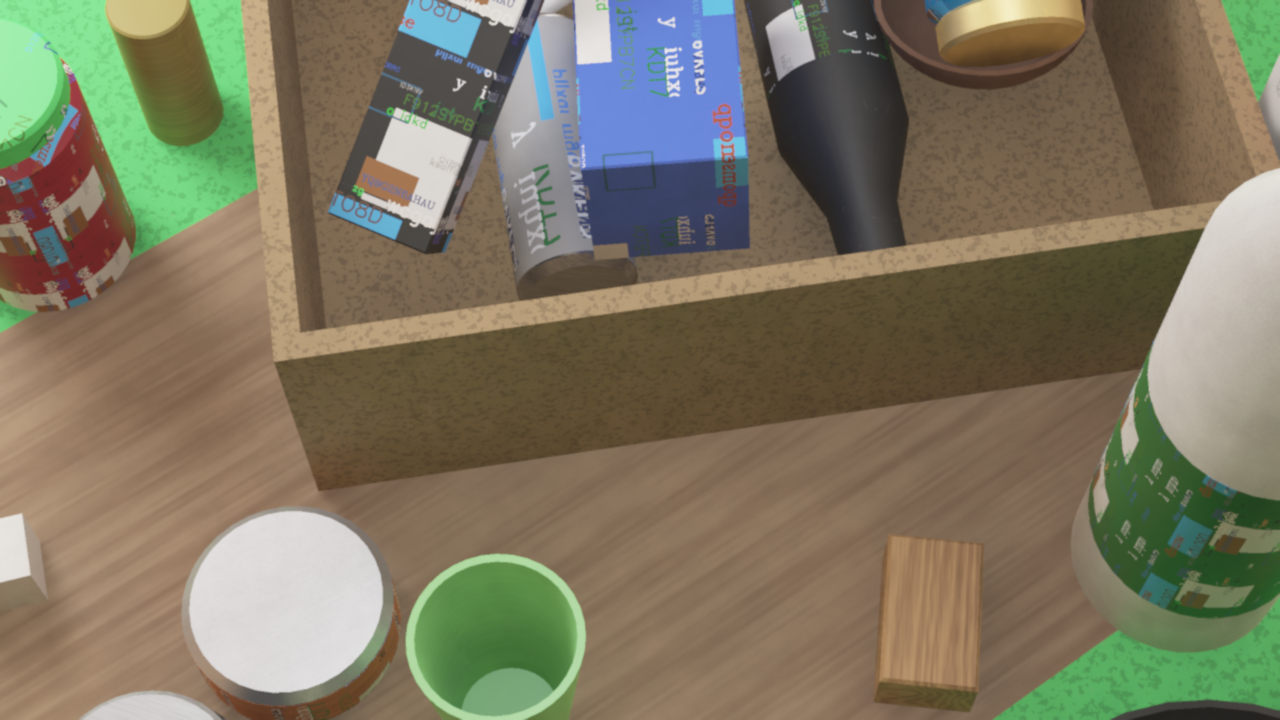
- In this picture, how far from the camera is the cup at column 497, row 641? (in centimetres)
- 83.5 cm
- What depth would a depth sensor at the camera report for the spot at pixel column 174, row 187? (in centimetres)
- 96.9 cm
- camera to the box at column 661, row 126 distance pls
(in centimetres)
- 82.6 cm
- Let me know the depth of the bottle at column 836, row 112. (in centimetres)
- 91.4 cm
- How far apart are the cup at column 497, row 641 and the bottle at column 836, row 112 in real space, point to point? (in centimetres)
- 27.3 cm
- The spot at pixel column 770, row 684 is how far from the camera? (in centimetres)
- 85.7 cm
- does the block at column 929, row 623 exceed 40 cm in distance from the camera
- Yes
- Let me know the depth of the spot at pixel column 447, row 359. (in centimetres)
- 81.2 cm
